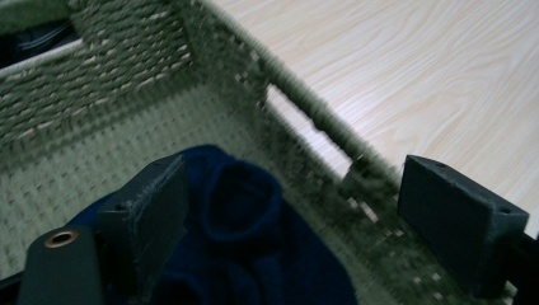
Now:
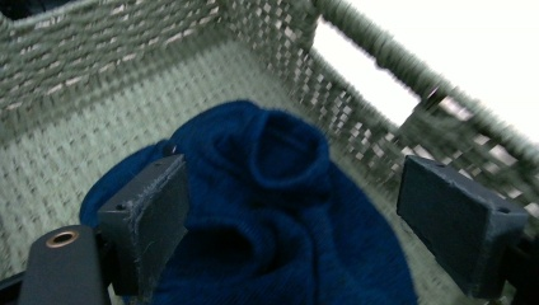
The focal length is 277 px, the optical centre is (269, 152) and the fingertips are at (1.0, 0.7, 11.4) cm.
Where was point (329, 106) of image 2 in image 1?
[286, 153]
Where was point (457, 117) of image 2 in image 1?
[380, 180]
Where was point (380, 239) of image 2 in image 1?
[332, 284]
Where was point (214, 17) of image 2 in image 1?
[185, 61]
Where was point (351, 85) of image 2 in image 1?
[301, 138]
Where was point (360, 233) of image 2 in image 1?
[312, 278]
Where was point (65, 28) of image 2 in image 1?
[36, 79]
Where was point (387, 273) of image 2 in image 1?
out of view
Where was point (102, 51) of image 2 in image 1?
[74, 97]
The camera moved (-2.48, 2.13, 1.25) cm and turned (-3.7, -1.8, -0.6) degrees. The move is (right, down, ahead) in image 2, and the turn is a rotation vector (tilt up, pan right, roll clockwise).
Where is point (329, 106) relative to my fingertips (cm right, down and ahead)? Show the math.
In image 1: (286, 153)
Lens distortion: small
With the camera's turn undone = (286, 153) rotated by (3.7, 1.8, 0.6) degrees = (295, 135)
Shift in x = 295 − 329 = -34 px
Pixels from centre = 295 − 269 = 26 px
Depth = (focal length × move right − pixels from centre × move ahead) / shift = (277 × (-2.48) − 26 × 1.25) / (-34) = (-686.96 − 32.5) / (-34) = -719.46 / (-34) = 21.2 cm
Right of the camera = (x − centre x) × depth / focal length = (329 − 269) × 21.2 / 277 = 4.6 cm
Down from the camera = (y − centre y) × depth / focal length = (106 − 152) × 21.2 / 277 = -3.5 cm
Offset = (right, down, depth) − fingertips = (4.6, -3.5, 21.2) − (1.0, 0.7, 11.4) = (3.6, -4.2, 9.8) cm
If I closed now, would that point be between the fingertips? no
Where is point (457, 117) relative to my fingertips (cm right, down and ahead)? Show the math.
In image 1: (380, 180)
Lens distortion: small
With the camera's turn undone = (380, 180) rotated by (3.7, 1.8, 0.6) degrees = (389, 163)
Shift in x = 389 − 457 = -68 px
Pixels from centre = 389 − 269 = 120 px
Depth = (focal length × move right − pixels from centre × move ahead) / shift = (277 × (-2.48) − 120 × 1.25) / (-68) = (-686.96 − 150) / (-68) = -836.96 / (-68) = 12.3 cm
Right of the camera = (x − centre x) × depth / focal length = (457 − 269) × 12.3 / 277 = 8.3 cm
Down from the camera = (y − centre y) × depth / focal length = (117 − 152) × 12.3 / 277 = -1.6 cm
Offset = (right, down, depth) − fingertips = (8.3, -1.6, 12.3) − (1.0, 0.7, 11.4) = (7.3, -2.3, 0.9) cm
If I closed now, would that point be between the fingertips? no
